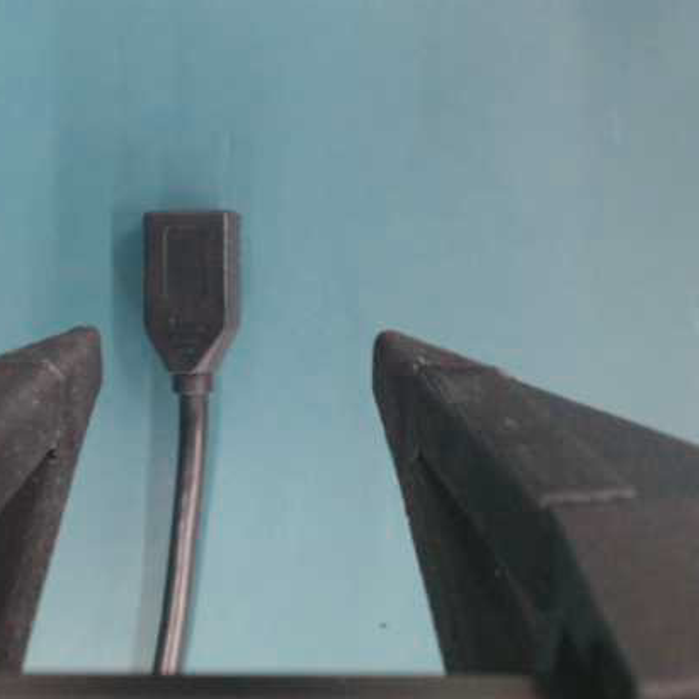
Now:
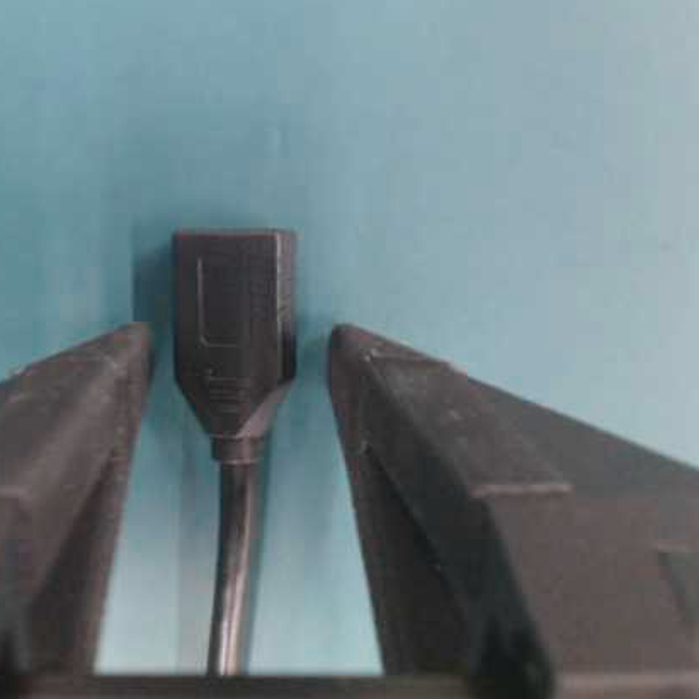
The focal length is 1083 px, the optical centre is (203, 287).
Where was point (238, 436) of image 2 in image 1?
[194, 371]
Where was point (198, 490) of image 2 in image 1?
[162, 419]
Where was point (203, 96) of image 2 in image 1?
[172, 107]
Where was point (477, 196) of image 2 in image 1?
[384, 189]
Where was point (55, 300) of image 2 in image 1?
[52, 265]
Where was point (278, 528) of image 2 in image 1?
[225, 450]
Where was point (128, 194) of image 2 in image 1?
[111, 183]
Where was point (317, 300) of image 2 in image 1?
[258, 268]
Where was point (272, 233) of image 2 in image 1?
[222, 214]
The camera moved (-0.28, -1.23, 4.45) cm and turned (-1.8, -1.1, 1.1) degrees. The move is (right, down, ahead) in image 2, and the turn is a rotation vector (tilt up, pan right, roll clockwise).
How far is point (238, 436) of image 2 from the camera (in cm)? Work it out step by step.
Match in image 1: (194, 371)
Lens distortion: small
Without the rotation = (194, 371) rotated by (1.8, 1.1, -1.1) degrees = (216, 337)
Parallax in y = 337 - 436 = -99 px
Pixels from centre = 337 - 287 = 50 px
Depth = (focal length * move down - pixels from centre * move ahead) / parallax = (1083 * (-1.23) - 50 * 4.45) / (-99) = (-1332.09 - 222.5) / (-99) = -1554.59 / (-99) = 15.7 cm
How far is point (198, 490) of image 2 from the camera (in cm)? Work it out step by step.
Match in image 1: (162, 419)
Lens distortion: small
Without the rotation = (162, 419) rotated by (1.8, 1.1, -1.1) degrees = (185, 385)
Parallax in y = 385 - 490 = -105 px
Pixels from centre = 385 - 287 = 98 px
Depth = (focal length * move down - pixels from centre * move ahead) / parallax = (1083 * (-1.23) - 98 * 4.45) / (-105) = (-1332.09 - 436.1) / (-105) = -1768.19 / (-105) = 16.8 cm
